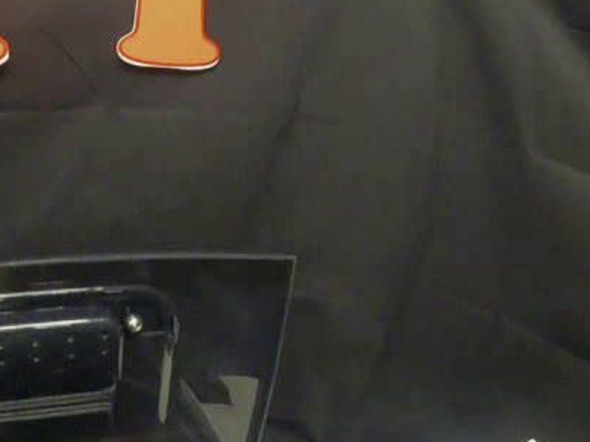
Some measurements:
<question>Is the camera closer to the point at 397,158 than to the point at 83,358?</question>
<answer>no</answer>
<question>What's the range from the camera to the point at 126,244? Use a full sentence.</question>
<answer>The camera depth at the point at 126,244 is 752 millimetres.</answer>
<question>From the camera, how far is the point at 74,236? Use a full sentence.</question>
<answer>The picture puts the point at 74,236 at a depth of 703 millimetres.</answer>
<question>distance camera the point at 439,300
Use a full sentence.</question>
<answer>Measured from the camera, the point at 439,300 is 993 millimetres away.</answer>
